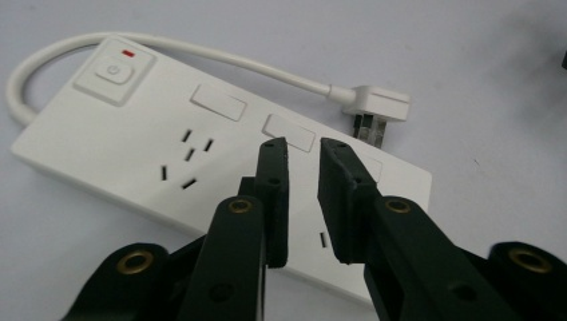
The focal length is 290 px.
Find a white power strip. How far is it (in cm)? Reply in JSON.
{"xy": [149, 131], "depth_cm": 15.3}
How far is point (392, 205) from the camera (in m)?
0.075
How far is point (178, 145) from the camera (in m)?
0.154
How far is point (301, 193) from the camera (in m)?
0.158
